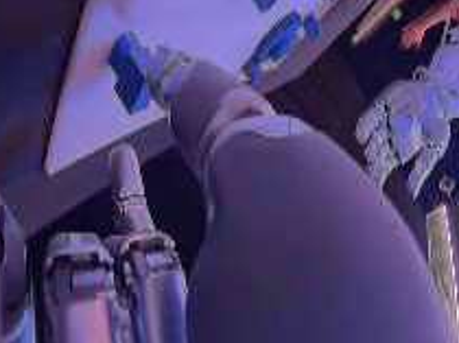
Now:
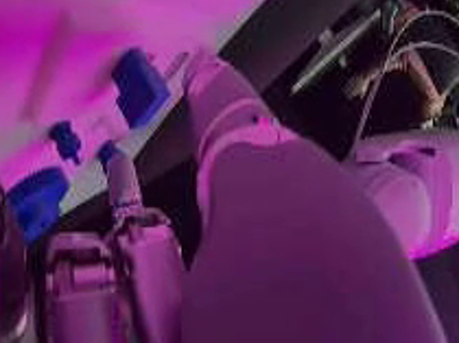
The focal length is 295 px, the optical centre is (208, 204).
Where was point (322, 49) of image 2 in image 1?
[380, 2]
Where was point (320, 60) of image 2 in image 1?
[377, 11]
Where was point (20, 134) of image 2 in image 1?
out of view
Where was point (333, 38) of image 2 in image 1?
out of view
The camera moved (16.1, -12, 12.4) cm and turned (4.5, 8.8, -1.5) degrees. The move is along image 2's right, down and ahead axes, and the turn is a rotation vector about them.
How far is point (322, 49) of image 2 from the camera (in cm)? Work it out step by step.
In image 1: (380, 2)
Lens distortion: too large to triangulate
Estimated depth ≈ 144.0 cm
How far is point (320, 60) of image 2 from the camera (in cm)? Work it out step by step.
In image 1: (377, 11)
Lens distortion: too large to triangulate
Estimated depth ≈ 148.1 cm
